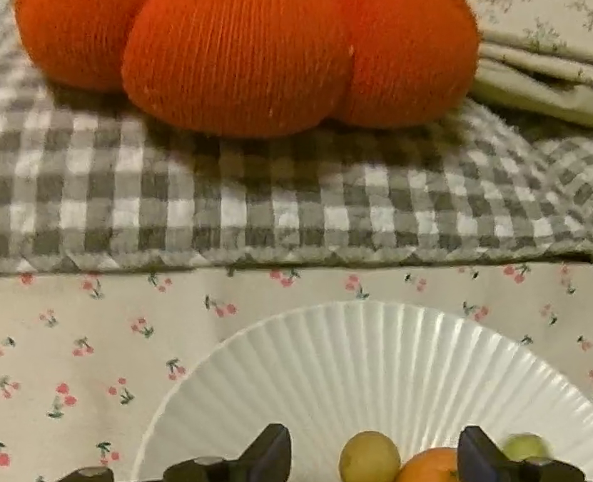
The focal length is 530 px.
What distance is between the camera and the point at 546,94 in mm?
484

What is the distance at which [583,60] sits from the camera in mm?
469

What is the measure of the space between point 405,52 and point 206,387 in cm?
22.4

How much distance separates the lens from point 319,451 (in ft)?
0.697

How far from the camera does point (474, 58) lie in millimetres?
346

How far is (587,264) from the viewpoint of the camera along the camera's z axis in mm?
354

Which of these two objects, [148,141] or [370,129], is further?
[370,129]

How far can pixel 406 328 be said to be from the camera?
0.812ft

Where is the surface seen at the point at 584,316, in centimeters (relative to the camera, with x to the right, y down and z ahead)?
(19.6, 4.8, 32.3)

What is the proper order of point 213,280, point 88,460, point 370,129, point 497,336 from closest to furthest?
point 88,460
point 497,336
point 213,280
point 370,129

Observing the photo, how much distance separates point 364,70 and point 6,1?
51.0 cm

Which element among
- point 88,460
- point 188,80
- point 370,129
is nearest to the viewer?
point 88,460

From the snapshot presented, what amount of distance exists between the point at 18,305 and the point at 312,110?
0.197 meters

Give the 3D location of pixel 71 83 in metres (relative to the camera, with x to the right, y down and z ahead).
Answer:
(-0.144, -0.102, 0.305)

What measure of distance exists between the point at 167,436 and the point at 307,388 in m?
0.069

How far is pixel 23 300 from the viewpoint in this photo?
265mm

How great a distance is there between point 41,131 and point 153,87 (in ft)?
0.273

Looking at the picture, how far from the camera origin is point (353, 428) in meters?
0.223

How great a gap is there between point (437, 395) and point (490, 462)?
0.135 m

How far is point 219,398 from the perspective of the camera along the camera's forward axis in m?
0.203

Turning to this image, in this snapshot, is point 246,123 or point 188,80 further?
point 246,123

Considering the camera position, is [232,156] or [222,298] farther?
[232,156]

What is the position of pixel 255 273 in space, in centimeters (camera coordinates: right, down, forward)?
(-2.4, 1.8, 30.6)
